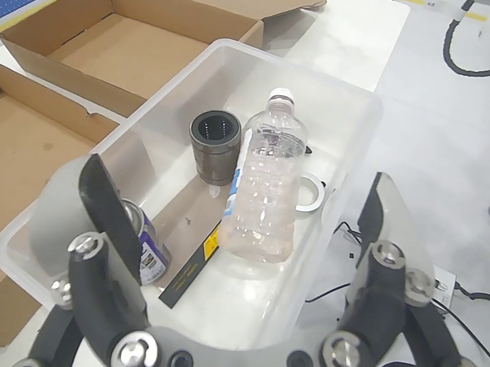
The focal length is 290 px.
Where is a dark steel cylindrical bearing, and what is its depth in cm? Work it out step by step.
Pixel: (215, 132)
Endpoints: (215, 110), (215, 184)
Size in pixels = 184 - 110 = 74 px
Actual size ≈ 8.1 cm
Distance from the camera = focal length * actual size / size in pixels = 290 * 8.1 / 74 = 31.7 cm
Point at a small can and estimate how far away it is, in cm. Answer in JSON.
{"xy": [154, 261], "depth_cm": 24.9}
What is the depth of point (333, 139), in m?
0.35
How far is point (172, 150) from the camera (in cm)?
32.7
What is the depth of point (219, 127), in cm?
29.8
